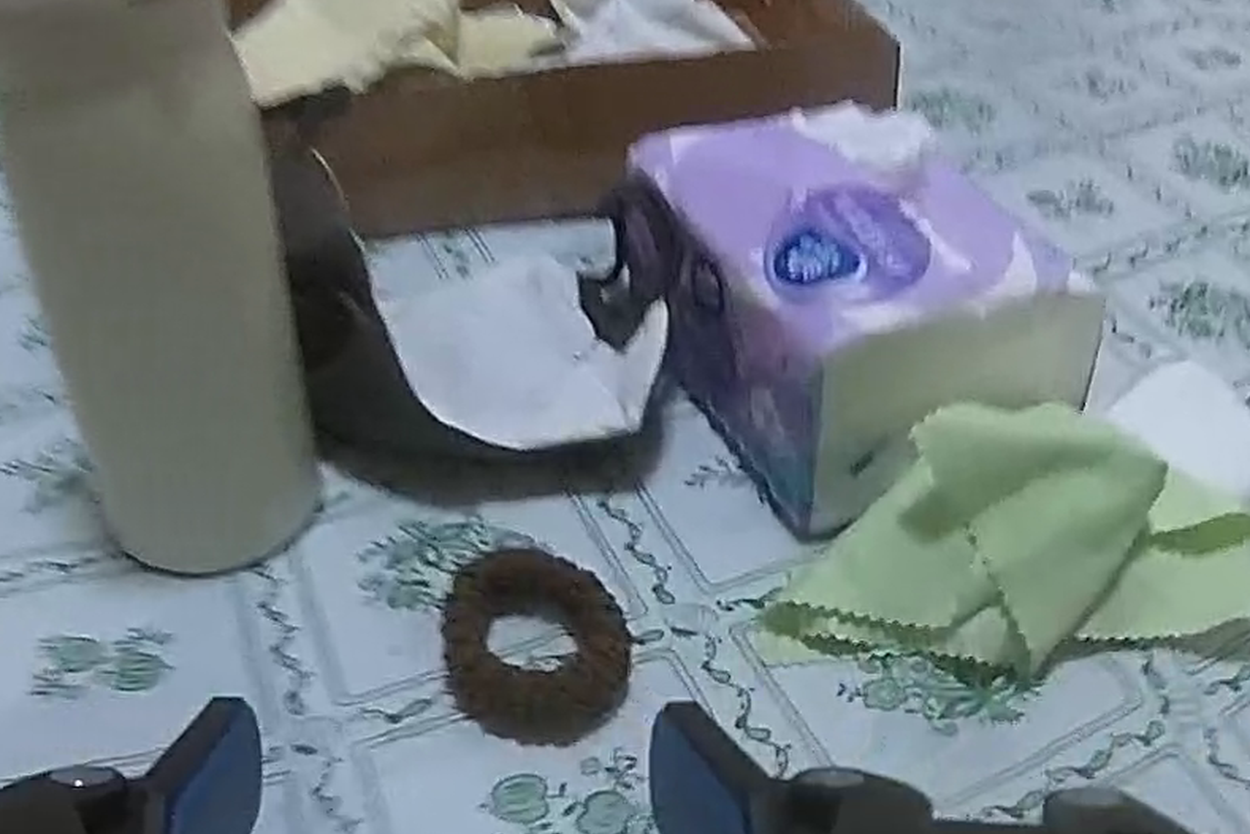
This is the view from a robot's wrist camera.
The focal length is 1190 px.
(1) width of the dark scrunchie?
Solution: 4.5 cm
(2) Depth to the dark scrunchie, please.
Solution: 27.4 cm
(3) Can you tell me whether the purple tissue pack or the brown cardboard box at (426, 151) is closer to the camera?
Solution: The purple tissue pack
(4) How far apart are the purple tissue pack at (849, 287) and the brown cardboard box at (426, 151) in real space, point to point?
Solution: 19.4 cm
